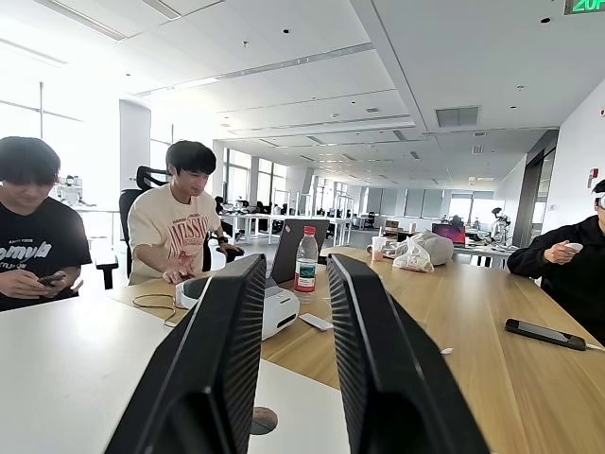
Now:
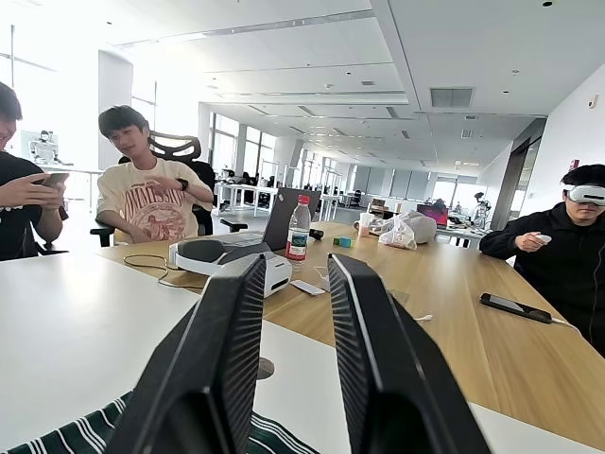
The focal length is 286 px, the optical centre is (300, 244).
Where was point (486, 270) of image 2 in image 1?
[510, 292]
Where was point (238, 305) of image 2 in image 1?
on the gripper
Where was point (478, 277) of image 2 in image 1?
[502, 300]
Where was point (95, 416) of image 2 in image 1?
out of view
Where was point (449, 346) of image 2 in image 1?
[472, 384]
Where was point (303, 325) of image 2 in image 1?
[311, 367]
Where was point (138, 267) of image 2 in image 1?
[146, 308]
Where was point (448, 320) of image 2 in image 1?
[470, 352]
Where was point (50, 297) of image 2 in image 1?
[57, 345]
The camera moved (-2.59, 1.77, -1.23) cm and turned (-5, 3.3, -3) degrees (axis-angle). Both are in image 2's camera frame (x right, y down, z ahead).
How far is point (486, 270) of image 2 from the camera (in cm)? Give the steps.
In image 1: (510, 292)
Lens distortion: small
Corrected for the turn = (510, 292) rotated by (5, -3.3, 3) degrees = (481, 275)
Parallax in x = 481 - 486 = -5 px, too small to triangulate
Estimated depth ~ 112.9 cm
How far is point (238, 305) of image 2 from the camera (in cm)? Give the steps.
In image 1: it moves with the camera, so can't triangulate
Estimated depth ~ 6.6 cm
